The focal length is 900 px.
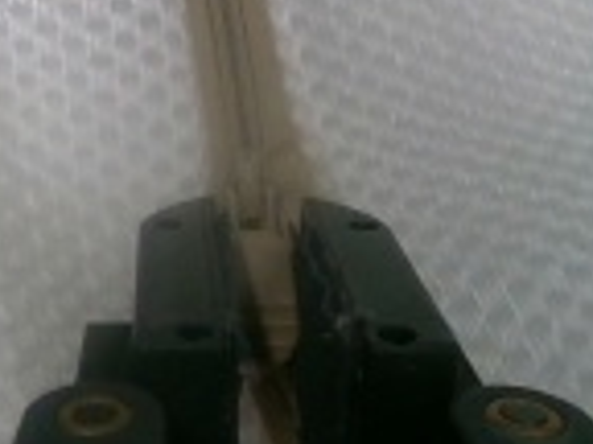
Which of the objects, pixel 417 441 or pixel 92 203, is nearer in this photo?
pixel 417 441

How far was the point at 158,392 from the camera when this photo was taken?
3.04 inches

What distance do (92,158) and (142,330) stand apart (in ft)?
0.160

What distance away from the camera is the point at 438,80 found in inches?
5.51

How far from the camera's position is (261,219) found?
10.6 centimetres

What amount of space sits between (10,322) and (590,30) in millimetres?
98

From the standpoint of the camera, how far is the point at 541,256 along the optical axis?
134 millimetres

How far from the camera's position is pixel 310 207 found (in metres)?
0.102

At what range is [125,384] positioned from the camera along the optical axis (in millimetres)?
77

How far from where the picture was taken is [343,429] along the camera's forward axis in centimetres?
7.7

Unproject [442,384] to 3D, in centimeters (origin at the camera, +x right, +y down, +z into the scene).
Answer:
(1.2, 1.4, 7.6)

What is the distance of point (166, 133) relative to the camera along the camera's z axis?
0.377 feet

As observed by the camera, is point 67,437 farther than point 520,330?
No

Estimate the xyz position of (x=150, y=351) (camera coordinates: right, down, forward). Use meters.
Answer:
(-0.013, 0.011, 0.077)

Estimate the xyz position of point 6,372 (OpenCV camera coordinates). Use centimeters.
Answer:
(-3.9, 2.0, 11.5)

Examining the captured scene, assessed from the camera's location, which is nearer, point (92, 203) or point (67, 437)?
point (67, 437)

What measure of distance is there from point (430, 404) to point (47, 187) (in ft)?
0.230

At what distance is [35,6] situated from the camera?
13.0cm

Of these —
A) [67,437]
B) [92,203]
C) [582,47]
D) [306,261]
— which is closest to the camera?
[67,437]

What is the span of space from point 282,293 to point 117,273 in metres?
0.024

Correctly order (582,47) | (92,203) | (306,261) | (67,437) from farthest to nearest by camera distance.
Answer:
(582,47) > (92,203) > (306,261) > (67,437)

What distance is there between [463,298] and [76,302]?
52 millimetres
